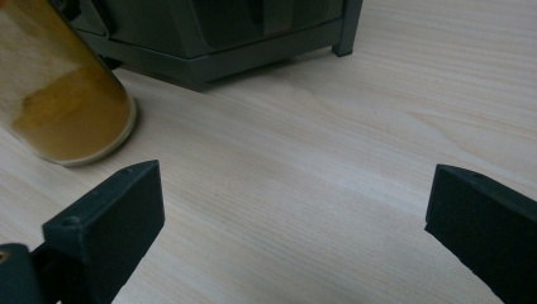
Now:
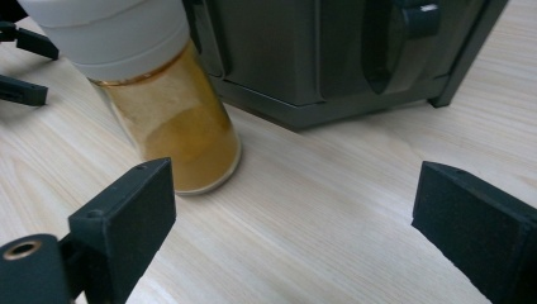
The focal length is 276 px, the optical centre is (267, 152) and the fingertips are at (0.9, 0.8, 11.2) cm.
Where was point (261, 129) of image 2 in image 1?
[160, 92]
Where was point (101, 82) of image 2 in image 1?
out of view
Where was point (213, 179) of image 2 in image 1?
[103, 145]
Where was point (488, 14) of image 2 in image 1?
out of view
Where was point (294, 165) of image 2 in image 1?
[194, 123]
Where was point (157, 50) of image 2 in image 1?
out of view
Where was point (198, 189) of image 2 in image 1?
[86, 157]
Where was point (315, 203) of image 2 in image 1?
[221, 161]
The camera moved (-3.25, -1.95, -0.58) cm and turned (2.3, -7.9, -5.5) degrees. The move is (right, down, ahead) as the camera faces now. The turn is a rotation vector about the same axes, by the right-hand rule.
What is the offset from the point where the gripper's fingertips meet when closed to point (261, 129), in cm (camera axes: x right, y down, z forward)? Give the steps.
Match in image 1: (160, 92)
Lens distortion: small
With the camera's turn undone = (160, 92) rotated by (-2.3, 7.9, 5.5) degrees = (208, 98)
Parallax in x = 208 - 261 = -53 px
Pixels from centre = 208 - 267 = -59 px
Depth = (focal length × move right - pixels from centre × move ahead) / parallax = (276 × (-3.25) - (-59) × (-0.58)) / (-53) = (-897 - 34.22) / (-53) = -931.22 / (-53) = 17.6 cm
Right of the camera = (x - centre x) × depth / focal length = (261 - 267) × 17.6 / 276 = -0.4 cm
Down from the camera = (y - centre y) × depth / focal length = (129 - 152) × 17.6 / 276 = -1.5 cm
From the fingertips = (right, down, depth) - fingertips = (-0.4, -1.5, 17.6) - (0.9, 0.8, 11.2) = (-1.3, -2.3, 6.4) cm
Between the fingers? no
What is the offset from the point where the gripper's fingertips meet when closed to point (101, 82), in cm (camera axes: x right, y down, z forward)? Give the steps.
Match in image 1: out of view, so can't triangulate
Depth ≈ 10.8 cm
Right of the camera = (x - centre x) × depth / focal length = (101 - 267) × 10.8 / 276 = -6.5 cm
Down from the camera = (y - centre y) × depth / focal length = (82 - 152) × 10.8 / 276 = -2.7 cm
From the fingertips = (right, down, depth) - fingertips = (-6.5, -2.7, 10.8) - (0.9, 0.8, 11.2) = (-7.4, -3.5, -0.4) cm
Between the fingers? no
